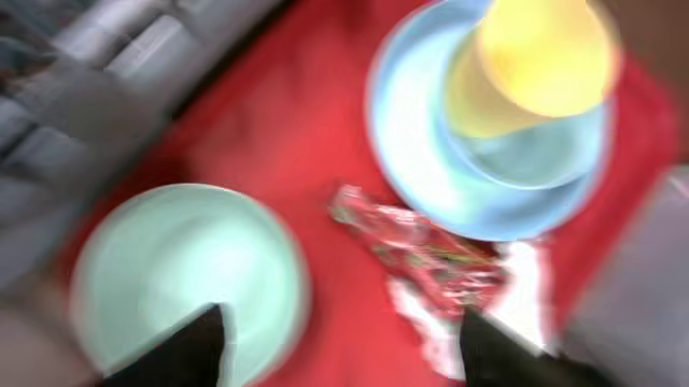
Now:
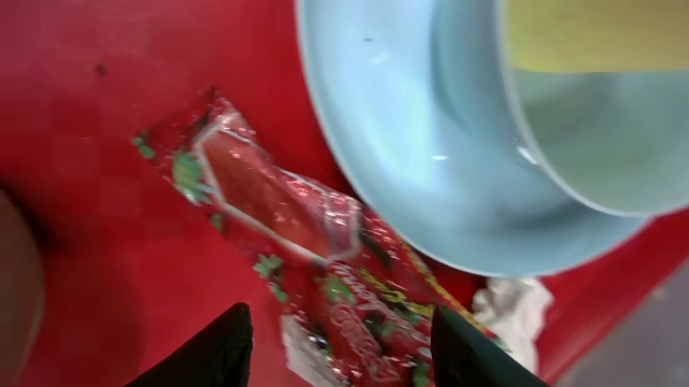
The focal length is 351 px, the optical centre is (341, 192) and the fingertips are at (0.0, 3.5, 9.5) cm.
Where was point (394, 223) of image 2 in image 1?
[435, 222]
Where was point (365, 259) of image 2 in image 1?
[425, 240]
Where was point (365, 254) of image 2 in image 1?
[424, 238]
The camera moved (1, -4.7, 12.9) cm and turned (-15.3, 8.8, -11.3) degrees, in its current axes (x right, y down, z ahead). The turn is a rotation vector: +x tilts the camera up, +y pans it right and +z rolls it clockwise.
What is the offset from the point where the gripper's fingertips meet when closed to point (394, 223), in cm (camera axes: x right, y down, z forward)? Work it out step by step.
In image 1: (435, 222)
Lens distortion: small
Corrected for the turn = (435, 222) rotated by (15.3, -8.8, 11.3) degrees = (381, 141)
Shift in y = 141 − 223 = -82 px
Pixels from centre = 141 − 192 = -51 px
Depth = (focal length × move down − pixels from centre × move ahead) ÷ shift = (351 × (-4.7) − (-51) × 12.9) ÷ (-82) = (-1649.7 − (-657.9)) ÷ (-82) = -991.8 ÷ (-82) = 12.1 cm
Right of the camera = (x − centre x) × depth ÷ focal length = (394 − 341) × 12.1 ÷ 351 = 1.8 cm
Down from the camera = (y − centre y) × depth ÷ focal length = (223 − 192) × 12.1 ÷ 351 = 1.1 cm
Offset = (right, down, depth) − fingertips = (1.8, 1.1, 12.1) − (0.0, 3.5, 9.5) = (1.8, -2.4, 2.6) cm
Is that point where the fingertips would close? no
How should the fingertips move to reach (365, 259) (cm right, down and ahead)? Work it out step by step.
In image 1: (425, 240)
Lens distortion: small
Corrected for the turn = (425, 240) rotated by (15.3, -8.8, 11.3) degrees = (368, 156)
Shift in y = 156 − 259 = -103 px
Pixels from centre = 156 − 192 = -36 px
Depth = (focal length × move down − pixels from centre × move ahead) ÷ shift = (351 × (-4.7) − (-36) × 12.9) ÷ (-103) = (-1649.7 − (-464.4)) ÷ (-103) = -1185.3 ÷ (-103) = 11.5 cm
Right of the camera = (x − centre x) × depth ÷ focal length = (365 − 341) × 11.5 ÷ 351 = 0.8 cm
Down from the camera = (y − centre y) × depth ÷ focal length = (259 − 192) × 11.5 ÷ 351 = 2.2 cm
Offset = (right, down, depth) − fingertips = (0.8, 2.2, 11.5) − (0.0, 3.5, 9.5) = (0.8, -1.3, 2.0) cm
Is that point where the fingertips would close? no
